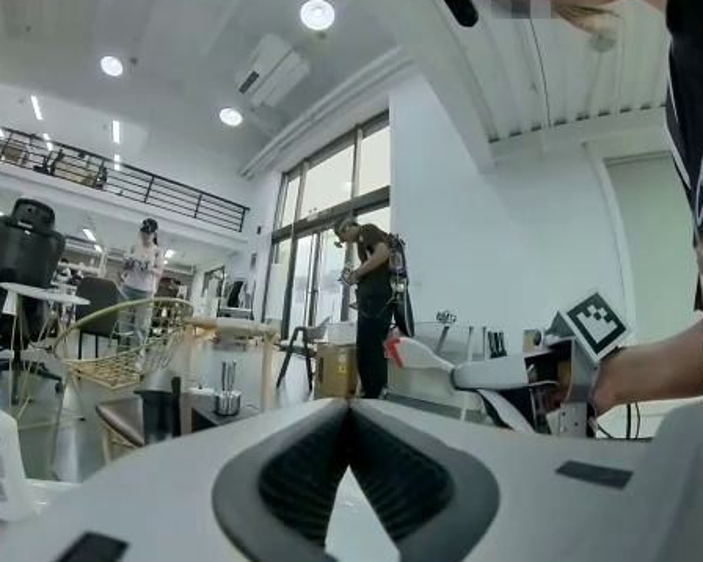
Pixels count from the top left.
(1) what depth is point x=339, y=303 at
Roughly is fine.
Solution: 369 centimetres
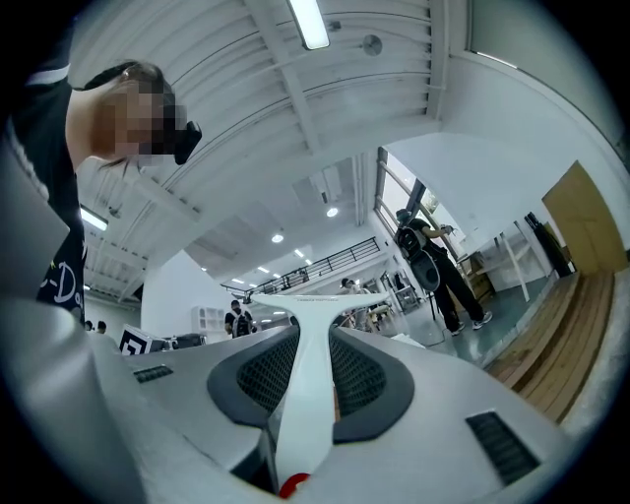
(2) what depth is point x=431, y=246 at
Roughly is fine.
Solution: 145 centimetres
